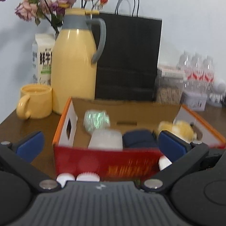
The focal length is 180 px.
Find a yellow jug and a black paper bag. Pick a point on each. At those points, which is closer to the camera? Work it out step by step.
Yellow jug: pixel (75, 62), depth ≈ 49.0 cm
Black paper bag: pixel (127, 57), depth ≈ 63.7 cm
Compare the depths: 49.0 < 63.7
Answer: yellow jug
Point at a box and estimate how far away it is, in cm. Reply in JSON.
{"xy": [107, 165], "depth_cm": 27.2}
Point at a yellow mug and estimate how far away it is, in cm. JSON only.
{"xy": [35, 104], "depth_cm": 47.4}
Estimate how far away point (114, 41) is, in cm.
62.7
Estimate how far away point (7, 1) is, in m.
0.672
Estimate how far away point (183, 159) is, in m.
0.076
